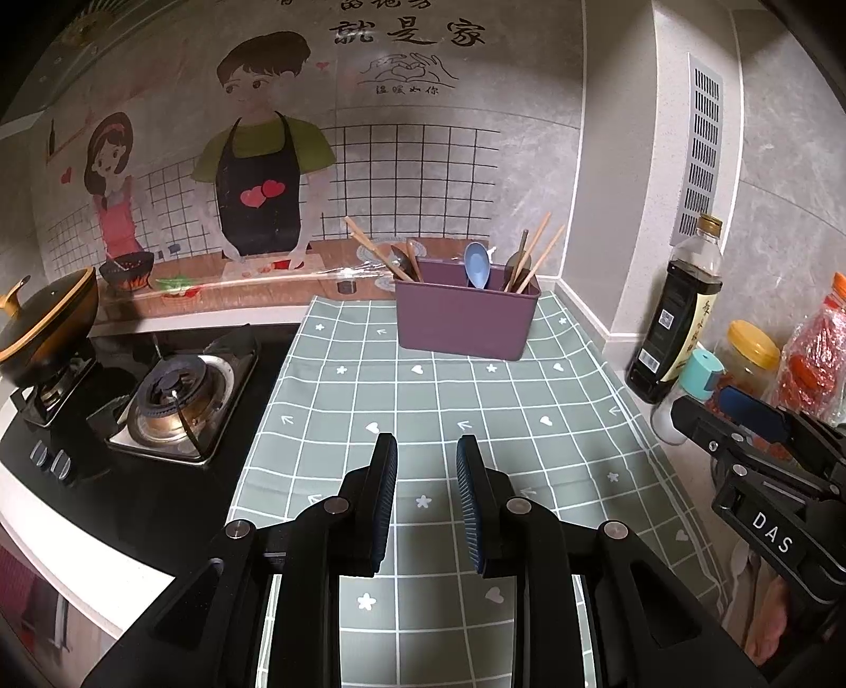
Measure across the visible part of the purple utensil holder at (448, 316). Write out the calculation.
True size ≈ 18.0 cm
Opposite edges: (396, 301), (533, 315)
Size in the image = √((533 - 396)² + (315 - 301)²) = 138 px
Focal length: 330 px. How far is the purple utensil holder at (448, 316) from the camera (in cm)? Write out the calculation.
Depth = focal length × true size / size in the image = 330 × 18.0 / 138 = 43.0 cm
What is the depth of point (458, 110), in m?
0.39
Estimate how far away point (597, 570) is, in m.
0.06
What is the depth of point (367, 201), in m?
0.48
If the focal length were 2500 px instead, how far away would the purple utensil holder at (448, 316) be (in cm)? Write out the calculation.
Depth = focal length × true size / size in the image = 2500 × 18.0 / 138 = 326.1 cm
